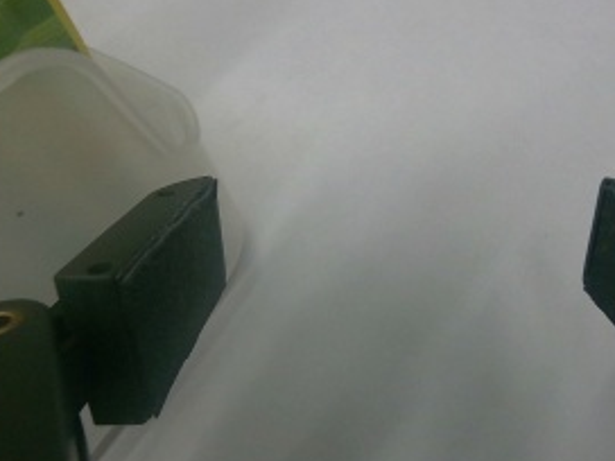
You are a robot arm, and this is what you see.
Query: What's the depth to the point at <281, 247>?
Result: 6.1 in
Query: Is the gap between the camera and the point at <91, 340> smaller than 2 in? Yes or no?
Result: no
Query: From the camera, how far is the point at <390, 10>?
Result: 7.9 in
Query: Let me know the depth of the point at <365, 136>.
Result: 6.7 in
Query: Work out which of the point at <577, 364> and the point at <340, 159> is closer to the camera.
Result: the point at <577, 364>
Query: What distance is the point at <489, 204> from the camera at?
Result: 5.6 in
